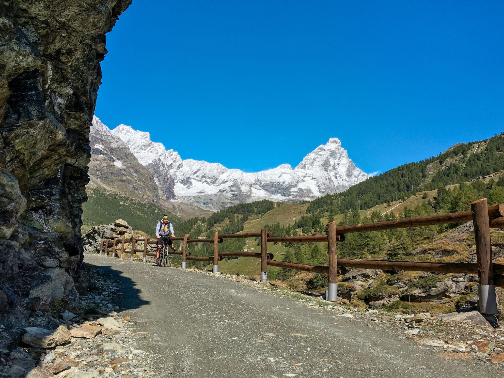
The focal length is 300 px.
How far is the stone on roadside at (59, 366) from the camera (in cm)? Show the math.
Endpoints: (54, 359), (69, 368)
Physical size ≈ 22.6 cm
Size in the image = √((69 - 54)² + (368 - 359)²) = 17 px
Depth = focal length · physical size / size in the image = 300 · 22.6 / 17 = 398.8 cm
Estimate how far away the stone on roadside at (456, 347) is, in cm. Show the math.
Endpoints: (448, 346), (466, 348)
Physical size ≈ 30.1 cm
Size in the image = √((466 - 448)² + (348 - 346)²) = 18 px
Depth = focal length · physical size / size in the image = 300 · 30.1 / 18 = 501.7 cm
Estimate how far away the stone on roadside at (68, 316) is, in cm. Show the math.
Endpoints: (62, 319), (73, 313)
Physical size ≈ 25.4 cm
Size in the image = √((73 - 62)² + (319 - 313)²) = 13 px
Depth = focal length · physical size / size in the image = 300 · 25.4 / 13 = 586.2 cm
